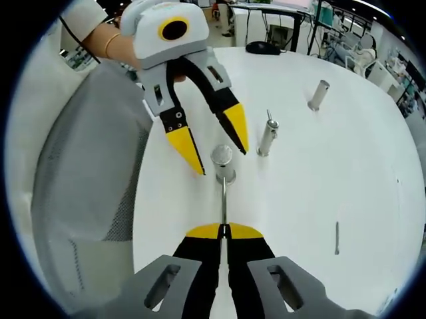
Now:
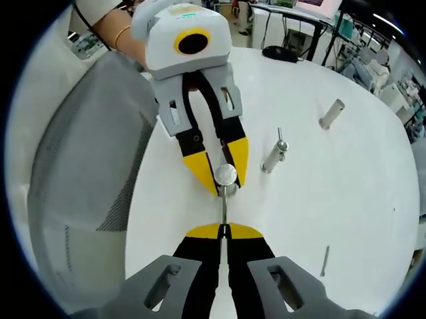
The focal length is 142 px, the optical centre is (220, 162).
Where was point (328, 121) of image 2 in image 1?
[316, 102]
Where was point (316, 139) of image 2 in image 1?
[307, 120]
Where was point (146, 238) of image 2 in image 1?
[152, 238]
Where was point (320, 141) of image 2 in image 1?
[311, 122]
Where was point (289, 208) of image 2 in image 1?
[291, 188]
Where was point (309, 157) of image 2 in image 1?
[303, 137]
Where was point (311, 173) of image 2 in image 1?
[307, 153]
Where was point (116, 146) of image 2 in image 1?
[114, 152]
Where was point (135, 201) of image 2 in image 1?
[138, 203]
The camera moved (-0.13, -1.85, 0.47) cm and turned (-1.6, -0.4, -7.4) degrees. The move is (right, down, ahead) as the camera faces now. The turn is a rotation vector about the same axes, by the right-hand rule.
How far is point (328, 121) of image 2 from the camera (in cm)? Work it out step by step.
Match in image 1: (316, 102)
Lens distortion: too large to triangulate
Depth by eye ≈ 18.9 cm
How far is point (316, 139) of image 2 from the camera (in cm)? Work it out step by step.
Match in image 1: (307, 120)
Lens distortion: too large to triangulate
Depth by eye ≈ 19.9 cm
